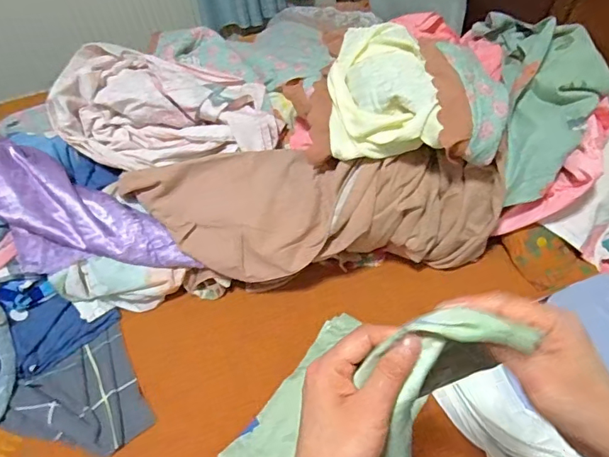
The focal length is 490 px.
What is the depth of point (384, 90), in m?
0.839
